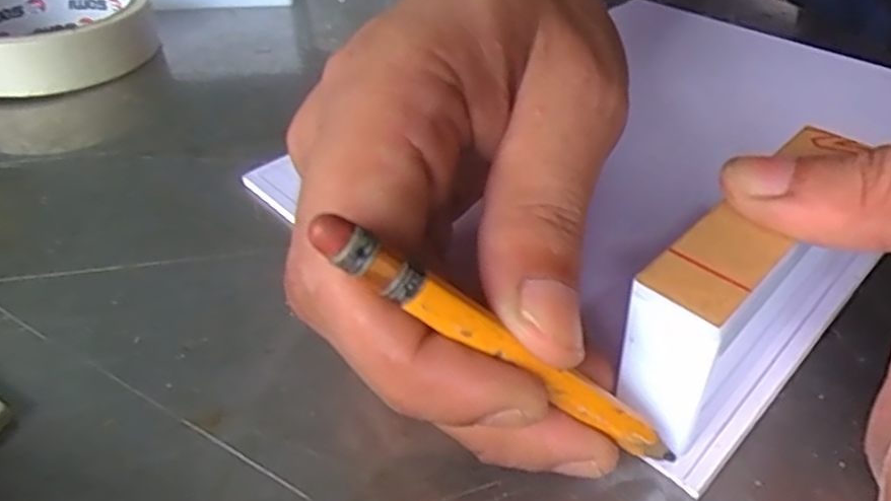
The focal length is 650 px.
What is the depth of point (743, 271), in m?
0.140
